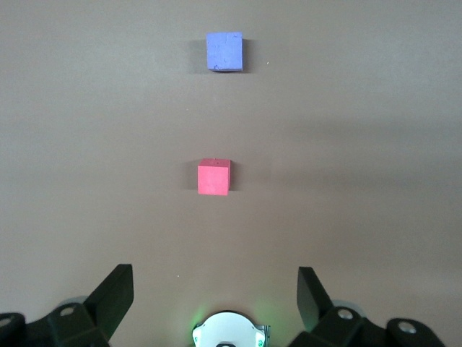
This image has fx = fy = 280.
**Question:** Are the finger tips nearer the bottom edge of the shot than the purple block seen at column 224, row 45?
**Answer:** Yes.

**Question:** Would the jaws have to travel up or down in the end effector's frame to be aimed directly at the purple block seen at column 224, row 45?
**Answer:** You'd move up.

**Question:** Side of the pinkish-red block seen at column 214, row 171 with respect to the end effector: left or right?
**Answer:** Hmm, left.

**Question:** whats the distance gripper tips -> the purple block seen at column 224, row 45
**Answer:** The purple block seen at column 224, row 45 is 42.6 centimeters away.

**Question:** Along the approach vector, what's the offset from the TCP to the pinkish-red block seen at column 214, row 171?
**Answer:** About 38.8 centimeters, forward only.

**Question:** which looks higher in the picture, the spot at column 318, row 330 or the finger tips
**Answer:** The finger tips are higher in the picture.

